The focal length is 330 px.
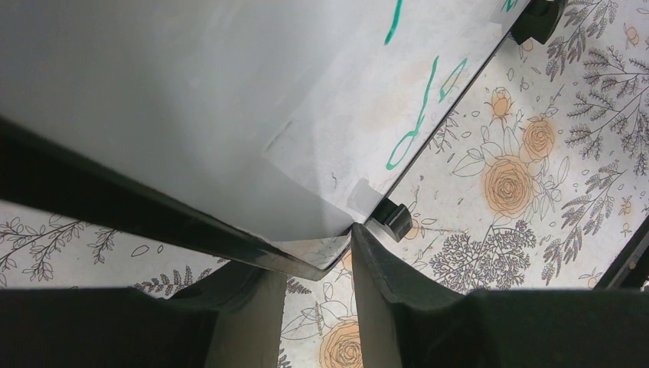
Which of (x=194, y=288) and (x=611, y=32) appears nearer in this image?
(x=194, y=288)

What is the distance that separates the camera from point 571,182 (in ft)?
0.76

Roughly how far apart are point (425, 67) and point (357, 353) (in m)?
0.16

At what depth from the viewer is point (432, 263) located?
0.670 feet

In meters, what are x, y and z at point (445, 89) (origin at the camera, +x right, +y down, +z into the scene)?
(0.050, -0.041, 0.138)

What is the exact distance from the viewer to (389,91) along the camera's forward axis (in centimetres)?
8.5

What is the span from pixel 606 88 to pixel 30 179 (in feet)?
1.06

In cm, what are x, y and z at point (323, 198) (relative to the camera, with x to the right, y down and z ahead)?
(-0.1, 0.3, 9.2)

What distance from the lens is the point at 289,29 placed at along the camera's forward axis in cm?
4.3

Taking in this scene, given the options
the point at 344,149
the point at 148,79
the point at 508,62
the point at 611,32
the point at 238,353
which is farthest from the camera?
the point at 611,32

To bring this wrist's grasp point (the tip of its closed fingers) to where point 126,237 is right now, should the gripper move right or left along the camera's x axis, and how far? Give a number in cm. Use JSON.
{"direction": "left", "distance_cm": 9.6}

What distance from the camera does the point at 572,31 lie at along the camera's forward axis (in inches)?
9.13

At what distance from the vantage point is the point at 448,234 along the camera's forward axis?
207 mm

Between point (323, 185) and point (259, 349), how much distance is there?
44 mm

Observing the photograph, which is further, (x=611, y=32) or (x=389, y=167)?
(x=611, y=32)

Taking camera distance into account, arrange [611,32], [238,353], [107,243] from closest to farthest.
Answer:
[238,353]
[107,243]
[611,32]

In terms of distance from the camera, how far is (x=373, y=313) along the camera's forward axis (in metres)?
0.09

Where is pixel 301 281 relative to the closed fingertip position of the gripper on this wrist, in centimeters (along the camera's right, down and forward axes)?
(-1.2, 3.4, 3.5)

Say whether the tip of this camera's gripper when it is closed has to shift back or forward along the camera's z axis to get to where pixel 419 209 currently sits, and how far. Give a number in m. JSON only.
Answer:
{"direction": "forward", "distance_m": 0.052}

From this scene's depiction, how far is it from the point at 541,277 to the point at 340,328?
0.15 metres

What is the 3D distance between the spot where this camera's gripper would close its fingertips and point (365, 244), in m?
0.04

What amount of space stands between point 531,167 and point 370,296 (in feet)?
0.62

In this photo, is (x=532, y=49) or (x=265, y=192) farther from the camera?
(x=532, y=49)

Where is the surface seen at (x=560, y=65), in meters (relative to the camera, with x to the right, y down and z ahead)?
(0.165, -0.086, 0.229)

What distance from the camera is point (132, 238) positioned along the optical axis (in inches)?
6.35

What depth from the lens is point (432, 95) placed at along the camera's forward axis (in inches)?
4.92
